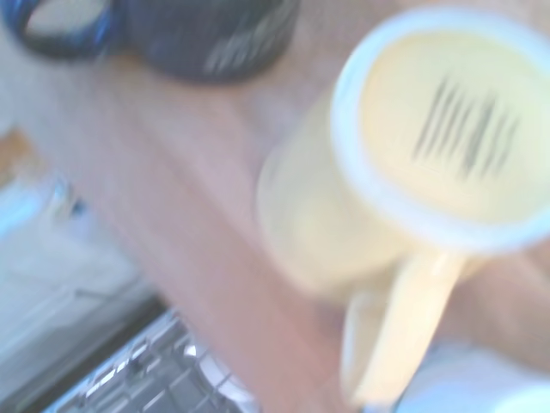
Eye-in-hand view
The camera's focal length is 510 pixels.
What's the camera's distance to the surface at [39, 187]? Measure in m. Its depth is about 0.280m.
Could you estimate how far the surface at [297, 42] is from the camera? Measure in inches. The surface at [297, 42] sits about 11.2in away.
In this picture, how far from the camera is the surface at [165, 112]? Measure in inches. Somewhere near 10.5in.
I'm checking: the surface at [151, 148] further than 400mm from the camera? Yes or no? no
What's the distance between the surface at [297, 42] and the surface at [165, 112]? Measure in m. 0.082m
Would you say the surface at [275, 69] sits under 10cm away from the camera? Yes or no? no
